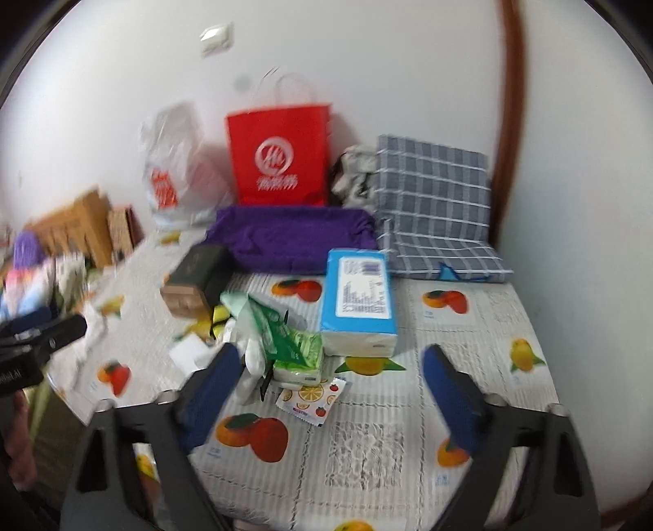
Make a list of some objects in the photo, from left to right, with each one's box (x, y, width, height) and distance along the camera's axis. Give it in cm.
- white plastic bag: [140, 103, 93, 126]; 48.6 cm
- dark brown box: [160, 243, 75, 76]; 31.8 cm
- purple cloth: [205, 206, 173, 68]; 52.1 cm
- red paper bag: [226, 105, 104, 101]; 51.5 cm
- green plastic packet: [248, 295, 59, 72]; 27.6 cm
- green plastic packet: [273, 328, 51, 57]; 29.0 cm
- blue white box: [320, 249, 77, 108]; 28.8 cm
- gray plaid cushion: [371, 135, 141, 147]; 48.7 cm

